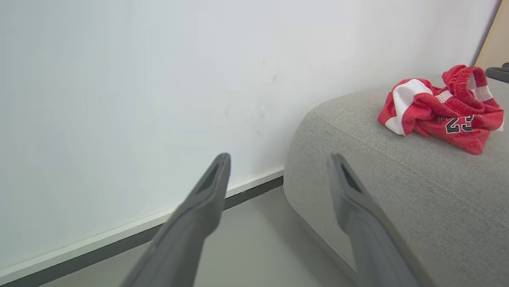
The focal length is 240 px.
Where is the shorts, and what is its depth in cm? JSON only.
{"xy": [443, 110], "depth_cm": 34.1}
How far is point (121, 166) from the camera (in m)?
0.438
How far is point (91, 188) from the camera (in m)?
0.423
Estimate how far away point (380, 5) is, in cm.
64.0
